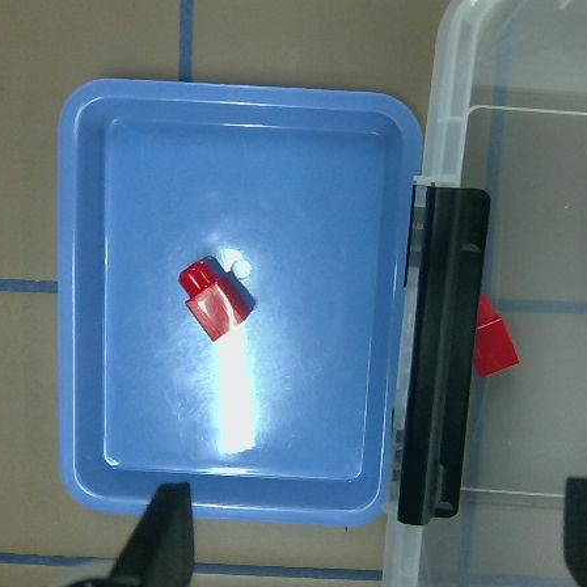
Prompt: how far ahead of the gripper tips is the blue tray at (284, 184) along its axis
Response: 321 millimetres

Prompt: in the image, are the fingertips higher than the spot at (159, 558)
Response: yes

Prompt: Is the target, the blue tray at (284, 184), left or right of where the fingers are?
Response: left

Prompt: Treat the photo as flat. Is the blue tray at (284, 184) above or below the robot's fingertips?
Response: above

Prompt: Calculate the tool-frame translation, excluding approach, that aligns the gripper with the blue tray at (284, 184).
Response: left: 48 millimetres / up: 92 millimetres

